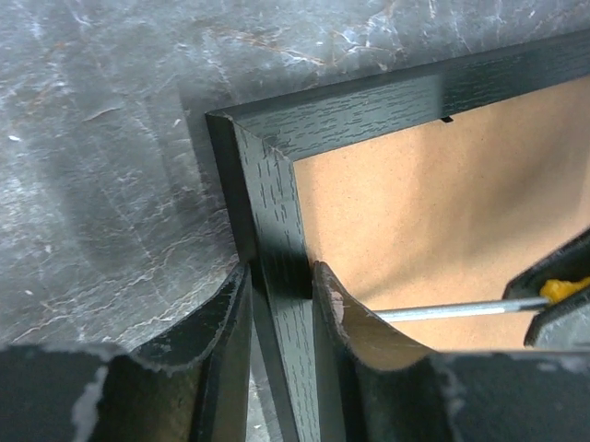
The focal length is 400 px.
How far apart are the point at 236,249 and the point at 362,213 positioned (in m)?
0.052

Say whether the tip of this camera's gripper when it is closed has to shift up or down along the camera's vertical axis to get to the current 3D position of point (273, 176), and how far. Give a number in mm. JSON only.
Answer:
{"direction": "up", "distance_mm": 33}

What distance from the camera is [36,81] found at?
0.363 feet

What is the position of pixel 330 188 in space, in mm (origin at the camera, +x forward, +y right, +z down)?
(151, 13, -12)

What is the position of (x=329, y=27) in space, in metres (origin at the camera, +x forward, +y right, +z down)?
(0.147, 0.013, -0.072)

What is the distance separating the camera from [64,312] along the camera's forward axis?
13.2 cm

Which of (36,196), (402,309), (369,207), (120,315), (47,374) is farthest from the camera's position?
(402,309)

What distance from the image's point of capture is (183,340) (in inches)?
3.10

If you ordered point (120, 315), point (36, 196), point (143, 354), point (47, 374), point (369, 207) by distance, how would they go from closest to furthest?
point (47, 374)
point (143, 354)
point (36, 196)
point (120, 315)
point (369, 207)

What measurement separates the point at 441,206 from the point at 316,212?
66 mm

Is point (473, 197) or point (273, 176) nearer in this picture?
point (273, 176)

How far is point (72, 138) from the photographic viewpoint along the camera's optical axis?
119 mm

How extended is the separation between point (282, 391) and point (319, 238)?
0.066m

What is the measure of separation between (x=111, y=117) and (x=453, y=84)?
0.123 meters

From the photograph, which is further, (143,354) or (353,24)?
(353,24)

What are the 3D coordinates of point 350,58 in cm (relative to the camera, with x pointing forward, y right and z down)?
(15.5, 2.2, -6.3)

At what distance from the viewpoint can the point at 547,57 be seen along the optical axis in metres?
0.173

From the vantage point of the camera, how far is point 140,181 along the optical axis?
132 mm

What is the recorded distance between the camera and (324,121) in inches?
5.20

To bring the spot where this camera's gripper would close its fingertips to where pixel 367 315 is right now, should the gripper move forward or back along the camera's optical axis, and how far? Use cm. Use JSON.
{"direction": "back", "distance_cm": 5.5}

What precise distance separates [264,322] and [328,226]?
1.74 inches

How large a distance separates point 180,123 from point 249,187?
33mm

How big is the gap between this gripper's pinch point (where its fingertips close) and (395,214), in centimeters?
5.6

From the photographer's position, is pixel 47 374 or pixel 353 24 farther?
pixel 353 24

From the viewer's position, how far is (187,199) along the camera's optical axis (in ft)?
0.462

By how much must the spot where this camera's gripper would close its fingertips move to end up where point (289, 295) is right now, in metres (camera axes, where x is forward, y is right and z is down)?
(-0.005, 0.003, 0.008)

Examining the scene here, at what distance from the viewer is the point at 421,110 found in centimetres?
15.0
